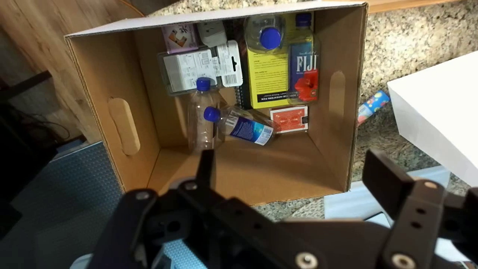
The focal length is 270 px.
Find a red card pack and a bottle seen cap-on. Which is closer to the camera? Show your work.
Red card pack: at (289, 119), depth: about 67.8 cm
Bottle seen cap-on: at (263, 35), depth: about 39.3 cm
Comparison: 39.3 < 67.8
Closer: bottle seen cap-on
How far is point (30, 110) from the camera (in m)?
1.529
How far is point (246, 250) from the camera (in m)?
0.080
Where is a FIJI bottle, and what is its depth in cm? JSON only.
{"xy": [303, 71], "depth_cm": 53.5}
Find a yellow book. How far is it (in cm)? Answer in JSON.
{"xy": [267, 75], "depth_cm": 60.1}
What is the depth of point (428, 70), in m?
0.617
